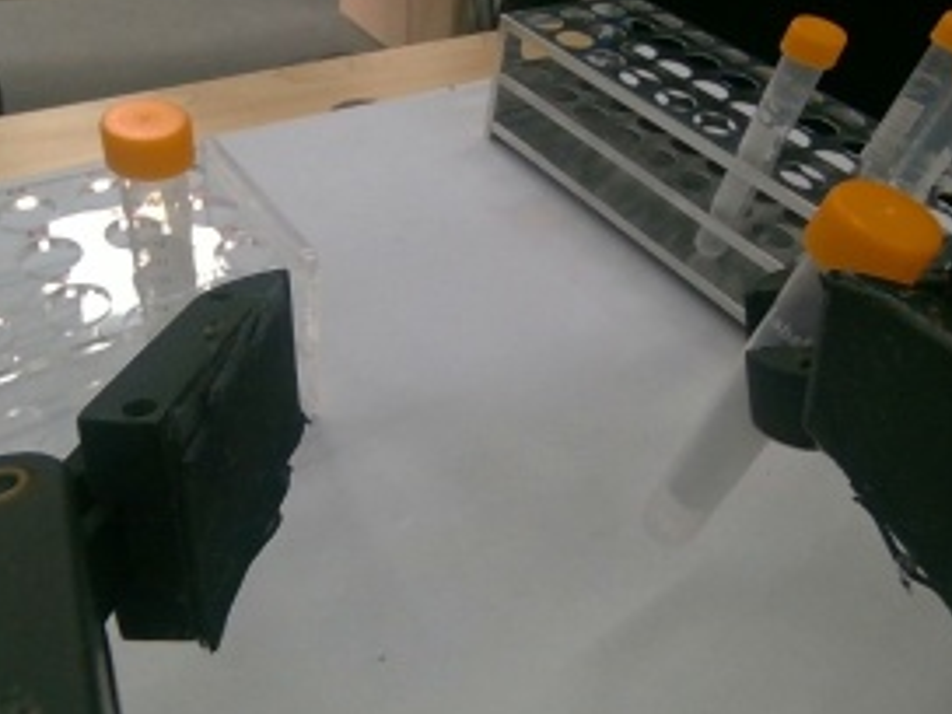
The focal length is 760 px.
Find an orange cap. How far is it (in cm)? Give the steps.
Pixel: (876, 236)
Edge pixels: (815, 218), (939, 241)
Span in pixels = sqrt((939 - 815)^2 + (241 - 218)^2) = 126 px
Real span ≈ 2.1 cm
Distance from the camera = focal length * real span / span in pixels = 760 * 2.1 / 126 = 12.7 cm
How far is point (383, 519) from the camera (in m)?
0.247
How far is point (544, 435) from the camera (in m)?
0.283
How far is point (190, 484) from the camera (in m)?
0.072
